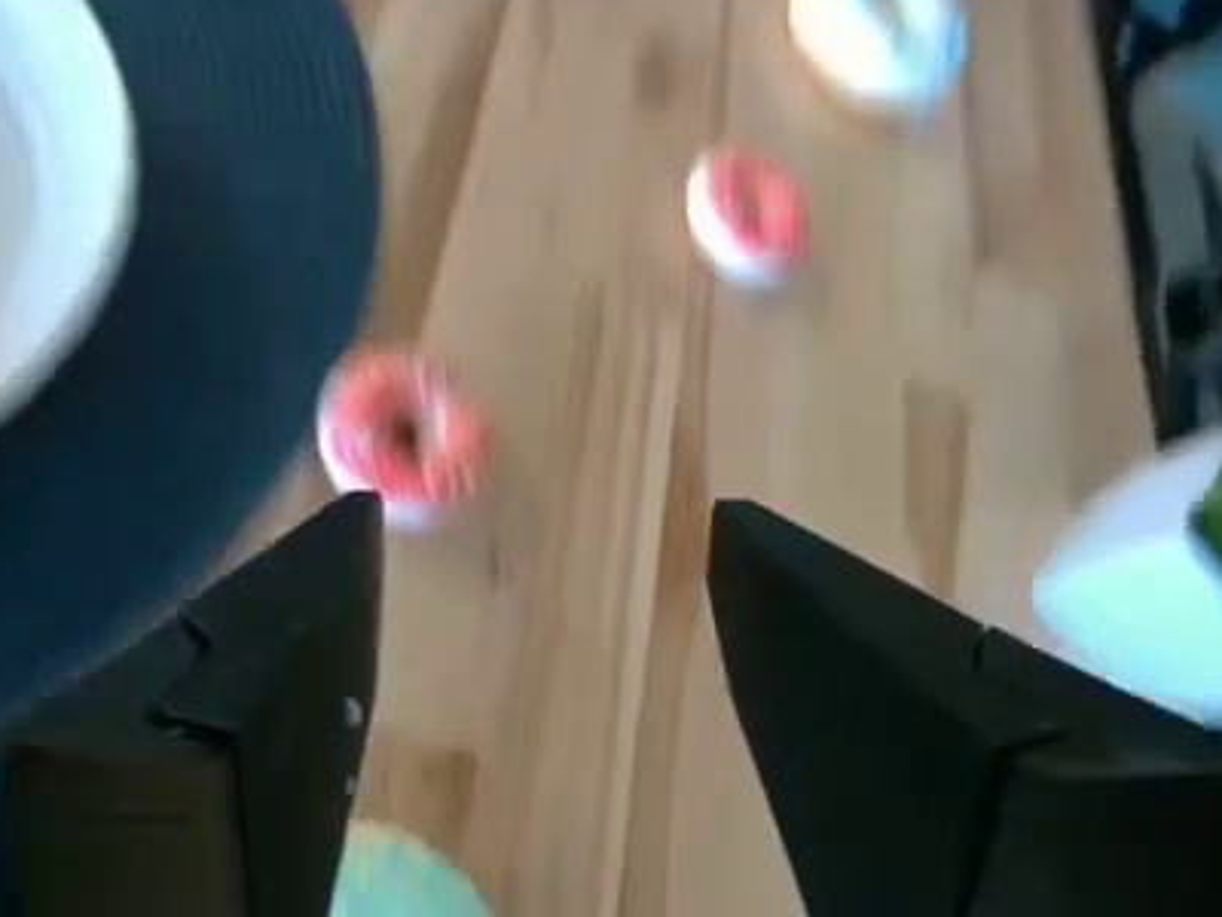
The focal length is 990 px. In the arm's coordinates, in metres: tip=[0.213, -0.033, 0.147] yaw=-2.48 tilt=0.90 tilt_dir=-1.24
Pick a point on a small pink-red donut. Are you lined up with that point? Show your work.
Small pink-red donut: pixel (404, 429)
Where the gripper would land if lowered vertically: (277, 741)
Gap right in the image ≈ 0.024 m
Gap up in the image ≈ 0.080 m
Image right, in the arm's axes = (cos(yaw), sin(yaw)) = (cos(-2.48), sin(-2.48)) = (-0.789, -0.614)
Image up, in the arm's axes = (-sin(yaw), cos(yaw)) = (0.614, -0.789)
Move = gap right × image right + gap up × image up = 0.024 × (-0.789, -0.614) + 0.080 × (0.614, -0.789) = (0.030, -0.078) m
Target = tip + move = (0.213, -0.033) + (0.030, -0.078) = (0.243, -0.111) m
Distance to move = √(0.030² + (-0.078)²) = 0.084 m
Lined up (within 0.02 m)? 0.084 ≥ 0.02, so no
